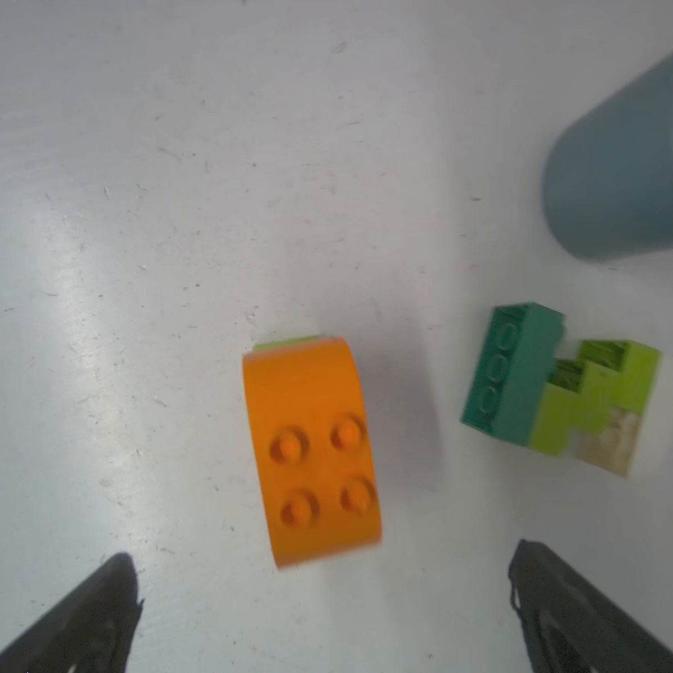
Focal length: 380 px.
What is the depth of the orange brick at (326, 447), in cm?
10.5
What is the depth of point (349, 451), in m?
0.105
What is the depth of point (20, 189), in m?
0.173
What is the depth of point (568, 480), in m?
0.218
